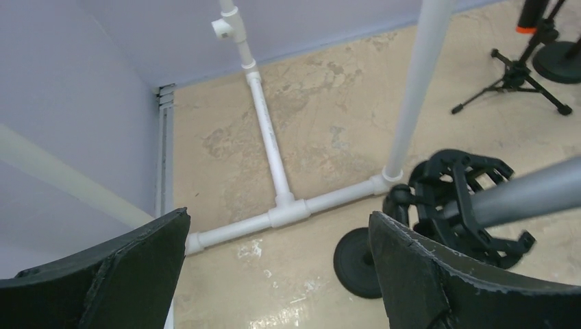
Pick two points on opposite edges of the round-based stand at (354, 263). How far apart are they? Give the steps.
Actual size ≈ 9.8 cm
Edge pixels: (348, 233), (361, 297)
Apparent size = sqrt((361 - 348)^2 + (297 - 233)^2) = 65 px
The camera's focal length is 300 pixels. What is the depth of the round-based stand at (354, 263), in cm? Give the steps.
Depth = focal length * actual size / apparent size = 300 * 9.8 / 65 = 45.2 cm
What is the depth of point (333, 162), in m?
0.569
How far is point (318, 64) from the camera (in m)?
0.703
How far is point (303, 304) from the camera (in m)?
0.456
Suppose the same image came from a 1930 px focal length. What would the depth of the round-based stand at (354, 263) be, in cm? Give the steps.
Depth = focal length * actual size / apparent size = 1930 * 9.8 / 65 = 291.0 cm
